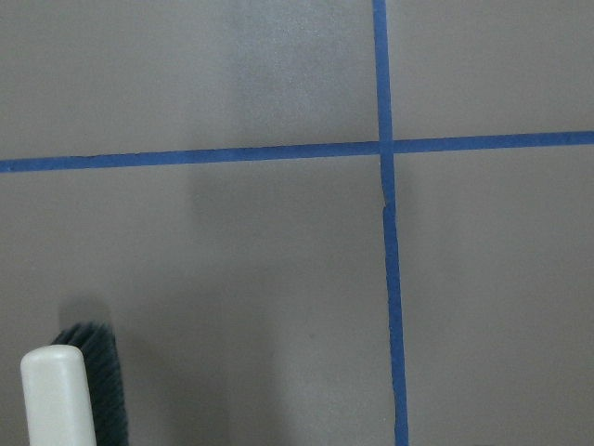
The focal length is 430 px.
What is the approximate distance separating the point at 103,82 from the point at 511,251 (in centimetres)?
33.5

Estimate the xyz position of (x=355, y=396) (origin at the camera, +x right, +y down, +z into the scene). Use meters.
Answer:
(0.043, 0.129, 0.318)

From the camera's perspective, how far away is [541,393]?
316 millimetres

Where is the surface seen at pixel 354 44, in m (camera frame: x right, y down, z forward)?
(0.043, -0.135, 0.327)

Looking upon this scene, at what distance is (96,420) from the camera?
0.319 metres

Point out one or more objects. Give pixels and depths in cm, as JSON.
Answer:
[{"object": "brush", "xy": [60, 394], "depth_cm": 26.7}]

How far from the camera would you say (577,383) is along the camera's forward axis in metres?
0.316

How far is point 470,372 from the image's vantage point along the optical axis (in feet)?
1.041

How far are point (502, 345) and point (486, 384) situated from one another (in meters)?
0.031

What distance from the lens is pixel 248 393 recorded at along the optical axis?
1.049 feet

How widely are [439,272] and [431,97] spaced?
5.21 inches

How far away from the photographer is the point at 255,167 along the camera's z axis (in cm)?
32.6

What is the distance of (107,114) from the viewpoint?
0.328 metres

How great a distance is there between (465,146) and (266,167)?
15.0 cm

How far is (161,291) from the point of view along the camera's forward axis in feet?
1.063
